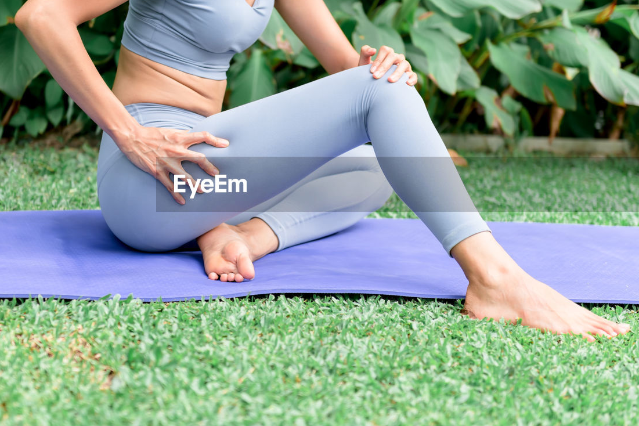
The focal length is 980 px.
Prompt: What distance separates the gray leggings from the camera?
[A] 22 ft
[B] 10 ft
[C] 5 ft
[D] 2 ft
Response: [C] 5 ft

